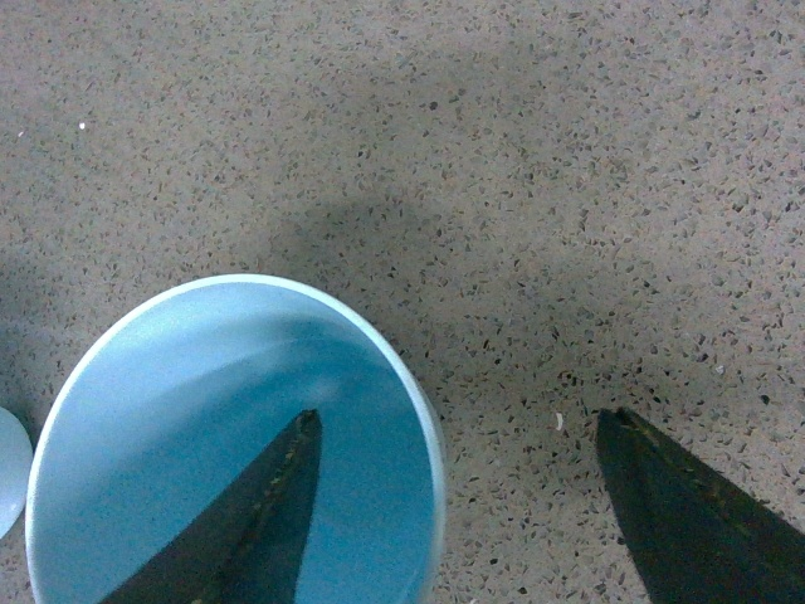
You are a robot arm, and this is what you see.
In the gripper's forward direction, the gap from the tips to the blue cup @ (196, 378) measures 20 mm.
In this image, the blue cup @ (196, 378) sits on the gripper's left.
